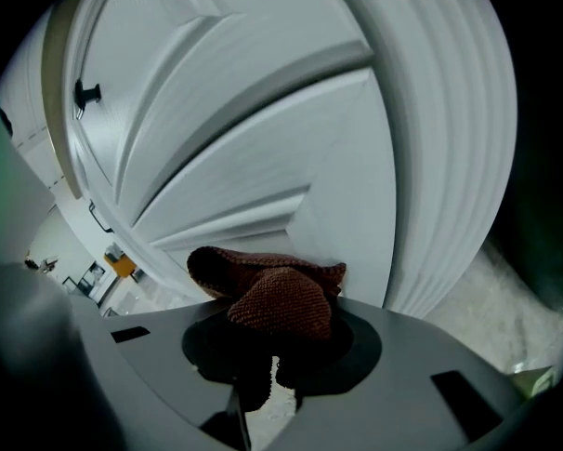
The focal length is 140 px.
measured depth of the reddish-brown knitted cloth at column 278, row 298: 65 millimeters
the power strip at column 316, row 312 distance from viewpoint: Not in this picture
